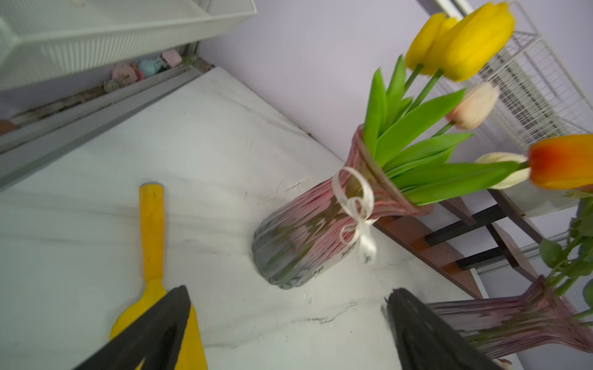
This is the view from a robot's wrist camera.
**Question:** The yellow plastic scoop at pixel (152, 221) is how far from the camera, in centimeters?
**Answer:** The camera is 22.8 centimeters from the yellow plastic scoop at pixel (152, 221).

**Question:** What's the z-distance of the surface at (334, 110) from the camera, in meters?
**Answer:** Depth: 0.564 meters.

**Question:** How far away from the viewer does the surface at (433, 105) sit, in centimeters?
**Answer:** Depth: 15.6 centimeters.

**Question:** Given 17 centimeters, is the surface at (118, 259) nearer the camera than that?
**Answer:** No

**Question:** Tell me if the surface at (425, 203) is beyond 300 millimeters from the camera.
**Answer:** No

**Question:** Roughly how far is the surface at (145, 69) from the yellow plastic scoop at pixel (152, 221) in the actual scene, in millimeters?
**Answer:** Estimated: 336 millimeters.

